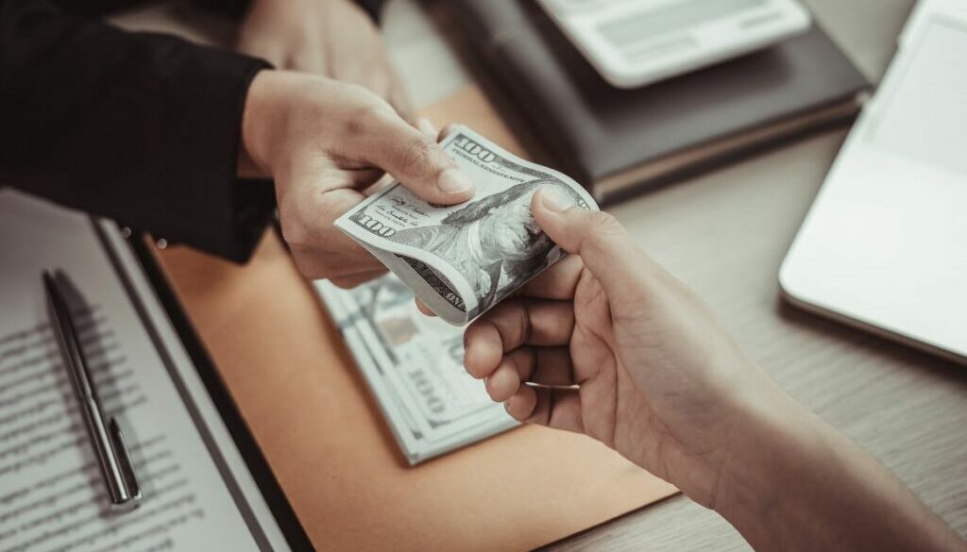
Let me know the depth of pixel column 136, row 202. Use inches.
About 25.6 in from the camera.
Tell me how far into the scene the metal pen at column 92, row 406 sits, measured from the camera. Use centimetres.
The depth is 58.8 cm.
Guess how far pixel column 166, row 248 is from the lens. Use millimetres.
Its depth is about 668 mm.
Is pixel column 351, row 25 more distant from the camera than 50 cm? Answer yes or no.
Yes.
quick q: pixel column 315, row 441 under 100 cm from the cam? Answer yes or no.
Yes.
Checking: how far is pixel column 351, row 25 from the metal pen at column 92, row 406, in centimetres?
Just about 28.5 cm.
